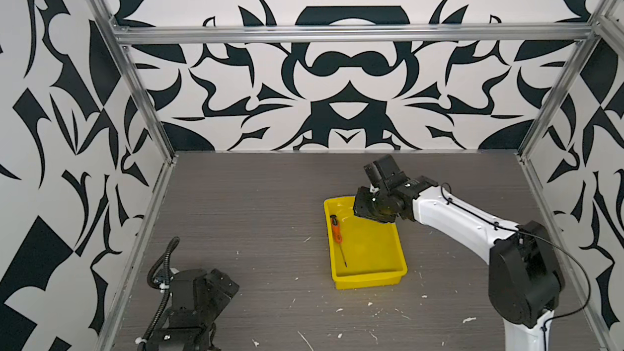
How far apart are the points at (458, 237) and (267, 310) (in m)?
0.512
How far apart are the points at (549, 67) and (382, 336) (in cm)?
84.7
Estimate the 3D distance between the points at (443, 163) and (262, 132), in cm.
60.3
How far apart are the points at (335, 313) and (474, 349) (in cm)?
32.2
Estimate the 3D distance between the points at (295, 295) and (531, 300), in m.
0.565
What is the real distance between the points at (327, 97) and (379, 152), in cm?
27.3
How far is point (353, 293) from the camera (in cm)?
92.9
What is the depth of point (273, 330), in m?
0.876
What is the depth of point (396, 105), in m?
1.150
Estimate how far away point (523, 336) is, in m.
0.567
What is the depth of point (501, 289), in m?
0.539
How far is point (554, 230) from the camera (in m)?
1.103
